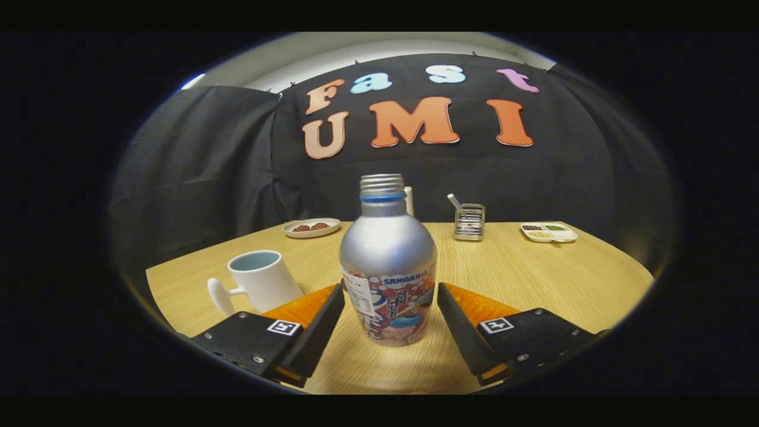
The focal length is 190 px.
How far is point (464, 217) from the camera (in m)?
0.49
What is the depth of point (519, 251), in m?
0.35
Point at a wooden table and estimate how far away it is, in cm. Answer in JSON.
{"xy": [533, 273], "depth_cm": 25.9}
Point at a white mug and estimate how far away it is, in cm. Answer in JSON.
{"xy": [261, 284], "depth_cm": 18.1}
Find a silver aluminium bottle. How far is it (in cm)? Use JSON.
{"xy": [388, 267], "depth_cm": 11.6}
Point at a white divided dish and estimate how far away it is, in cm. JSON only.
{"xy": [548, 232], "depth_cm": 40.8}
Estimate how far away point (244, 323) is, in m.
0.07
